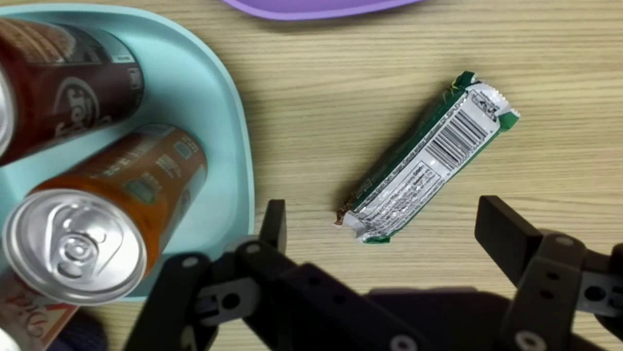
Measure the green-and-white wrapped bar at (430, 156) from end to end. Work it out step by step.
Physical size ≈ 12.8 cm
Opposite edges: (355, 232), (496, 90)
Size in pixels = √((496 − 355)² + (232 − 90)²) = 200 px
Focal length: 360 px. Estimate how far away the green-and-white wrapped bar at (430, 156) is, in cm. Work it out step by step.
Depth = focal length × physical size / size in pixels = 360 × 12.8 / 200 = 23.0 cm
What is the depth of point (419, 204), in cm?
23.1
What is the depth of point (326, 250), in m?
0.284
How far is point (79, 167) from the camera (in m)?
0.148
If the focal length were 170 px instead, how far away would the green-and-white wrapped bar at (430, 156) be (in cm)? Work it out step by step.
Depth = focal length × physical size / size in pixels = 170 × 12.8 / 200 = 10.9 cm
